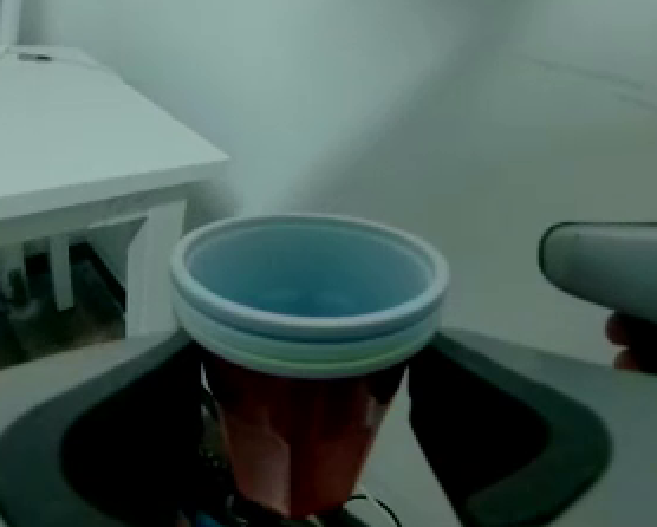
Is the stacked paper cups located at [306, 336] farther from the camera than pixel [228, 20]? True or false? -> False
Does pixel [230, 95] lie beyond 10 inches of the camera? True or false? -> True
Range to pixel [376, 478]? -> 66.3 centimetres
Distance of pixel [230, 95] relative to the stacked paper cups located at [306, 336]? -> 55.4 centimetres
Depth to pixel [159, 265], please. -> 44.4 centimetres
